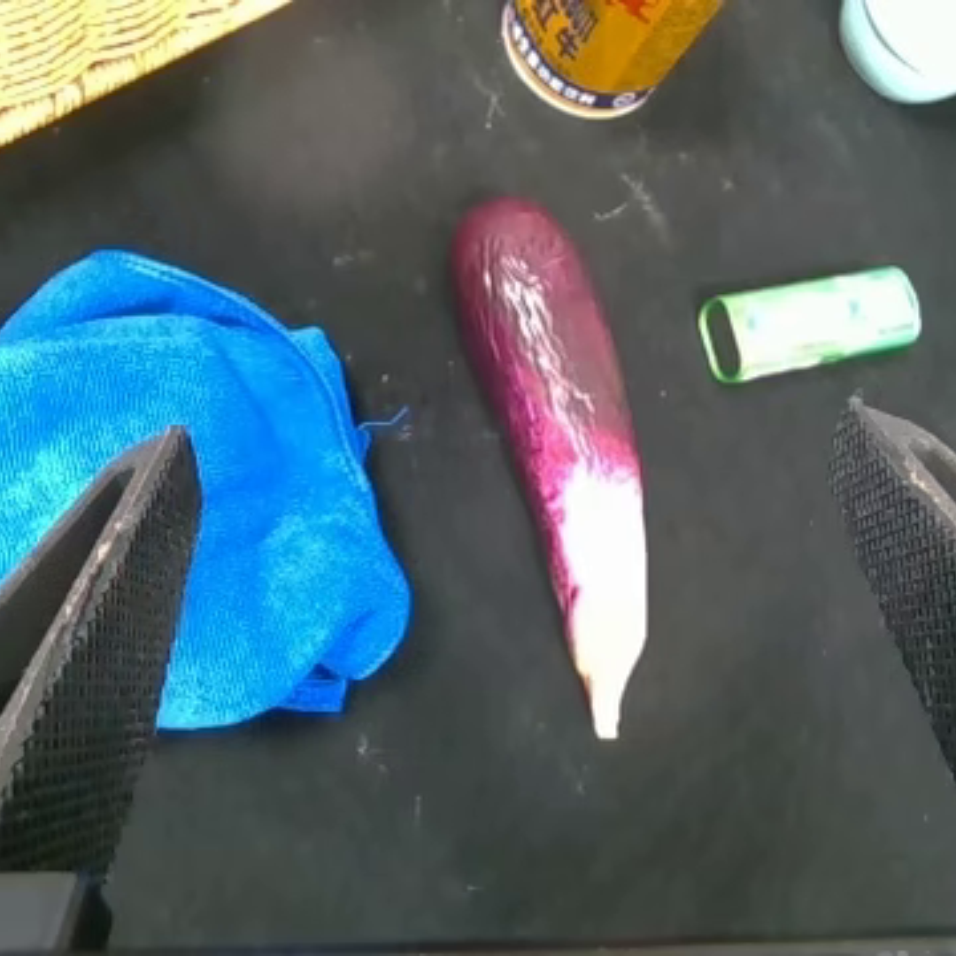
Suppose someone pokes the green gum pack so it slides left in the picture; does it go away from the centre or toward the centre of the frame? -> toward the centre
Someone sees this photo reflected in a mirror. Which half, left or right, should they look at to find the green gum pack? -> left
